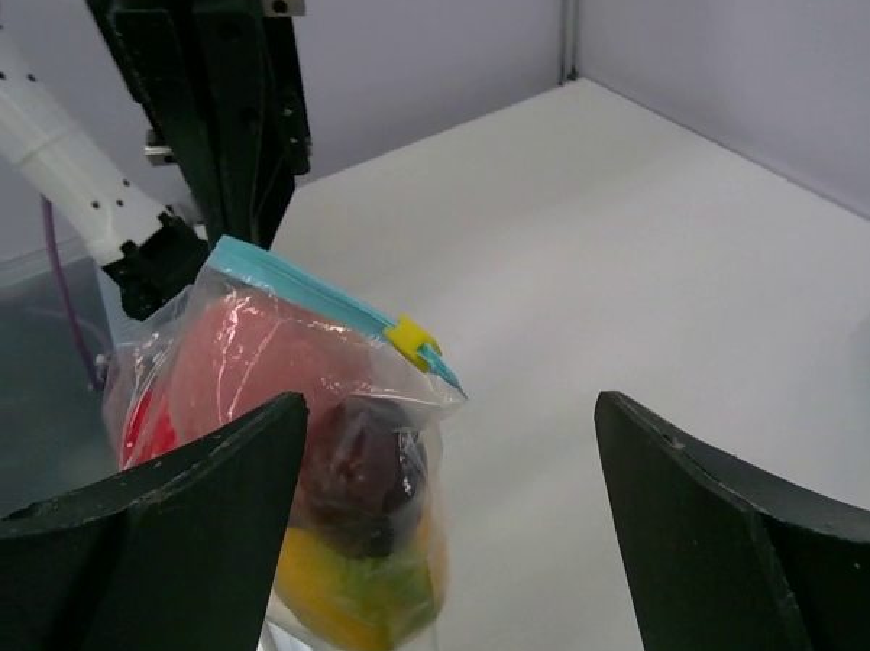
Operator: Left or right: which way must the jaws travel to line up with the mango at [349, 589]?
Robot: left
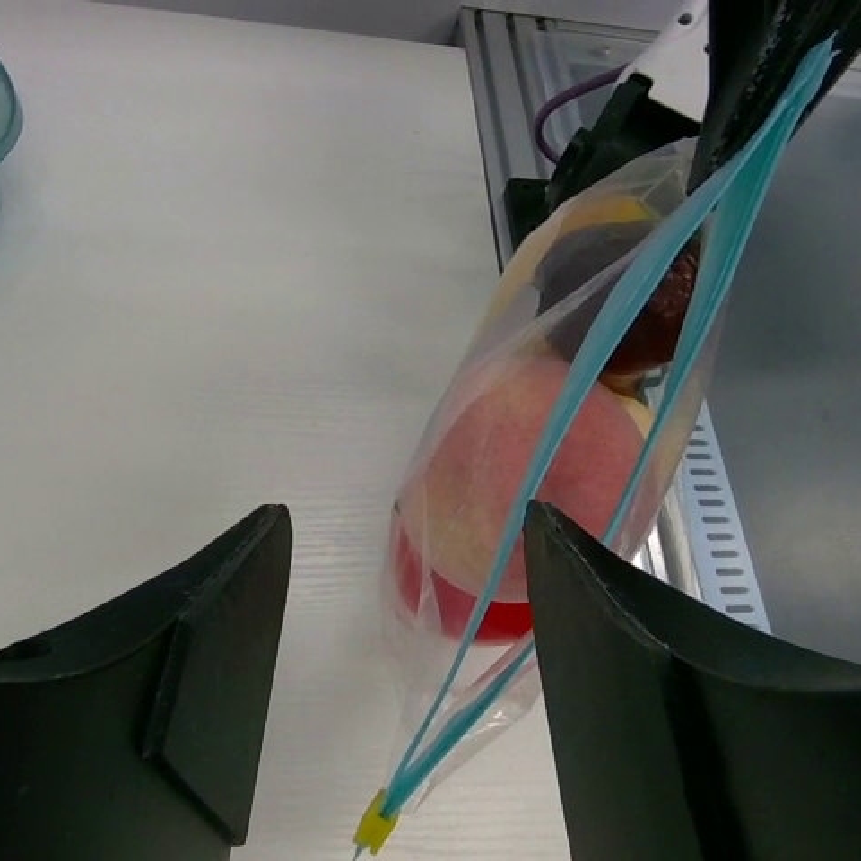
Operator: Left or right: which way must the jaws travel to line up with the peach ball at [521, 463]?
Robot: right
